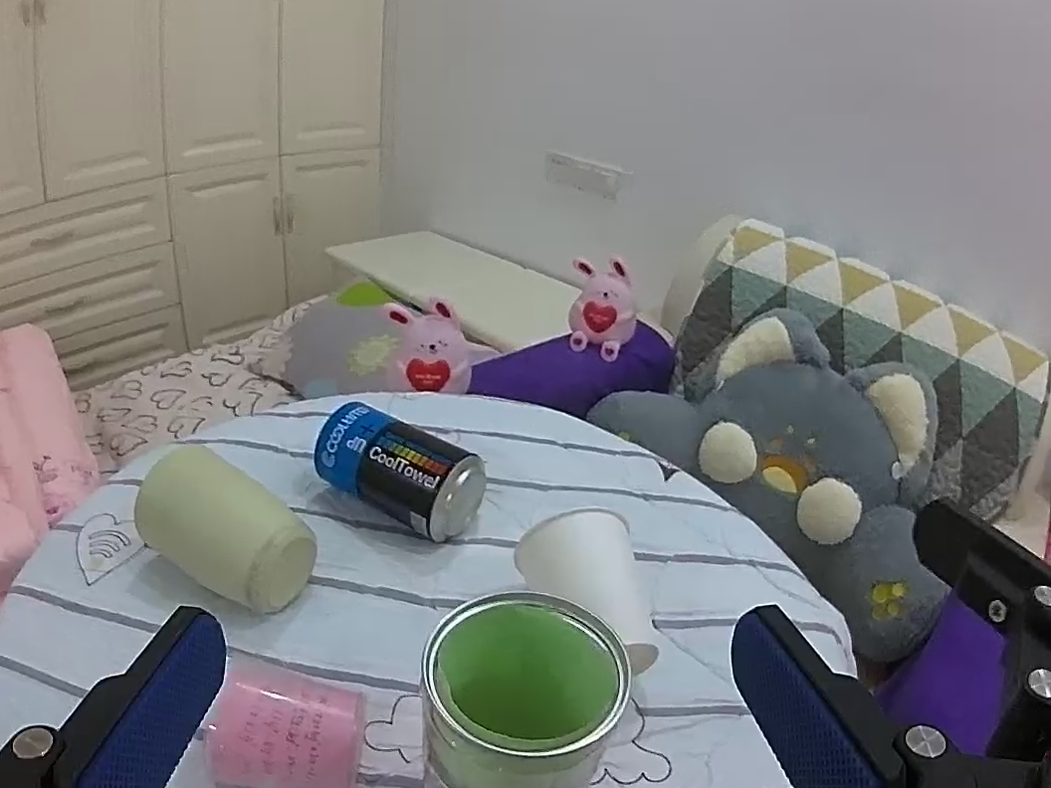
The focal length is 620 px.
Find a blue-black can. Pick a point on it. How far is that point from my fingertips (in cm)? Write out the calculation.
Where the fingertips would meet: pixel (473, 595), depth: about 13.1 cm
Blue-black can: pixel (399, 468), depth: about 39.6 cm
Forward = object depth - fingertip depth = 39.6 - 13.1 = 26.5 cm
Right of the fingertips: about -4.8 cm
Down from the fingertips: about -1.3 cm
Total distance = sqrt(forward^2 + right^2 + down^2) = sqrt(26.5^2 + (-4.8)^2 + (-1.3)^2) = 27.0 cm
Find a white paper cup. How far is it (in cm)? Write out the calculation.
Location: (588, 577)
Edges: (538, 522), (652, 618)
Span in the image = sqrt((652 - 538)^2 + (618 - 522)^2) = 149 px
Actual span: about 8.3 cm
Depth = focal length * actual span / span in the image = 620 * 8.3 / 149 = 34.5 cm
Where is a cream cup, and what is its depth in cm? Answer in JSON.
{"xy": [225, 527], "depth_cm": 32.8}
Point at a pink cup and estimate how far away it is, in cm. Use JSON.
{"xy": [290, 736], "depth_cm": 23.3}
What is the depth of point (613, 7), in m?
1.145
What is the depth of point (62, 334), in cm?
156.8
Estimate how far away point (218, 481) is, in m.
0.347
